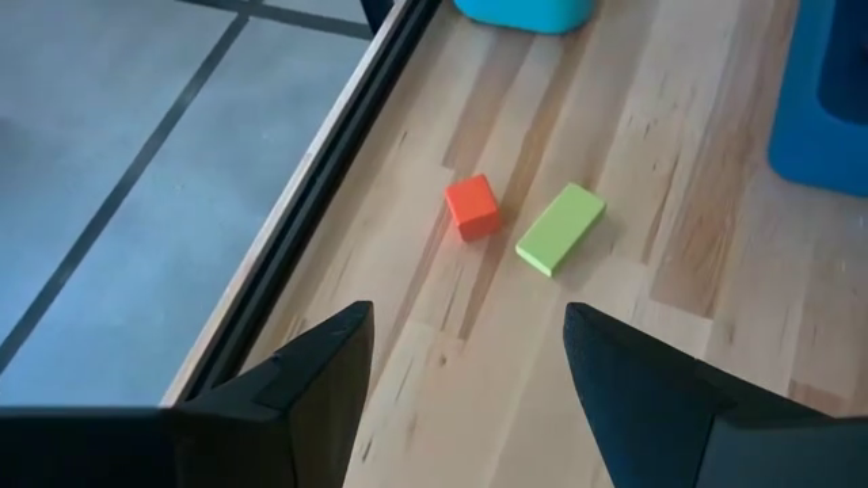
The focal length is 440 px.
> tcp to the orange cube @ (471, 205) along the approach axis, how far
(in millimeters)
183 millimeters.
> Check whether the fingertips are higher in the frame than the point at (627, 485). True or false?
True.
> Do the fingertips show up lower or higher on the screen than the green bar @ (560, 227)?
Lower.
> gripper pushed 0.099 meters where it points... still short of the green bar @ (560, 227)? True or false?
True.
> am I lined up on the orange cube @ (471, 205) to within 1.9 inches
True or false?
True.
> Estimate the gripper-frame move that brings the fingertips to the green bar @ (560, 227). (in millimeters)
70 millimeters to the right / 29 millimeters down / 177 millimeters forward.
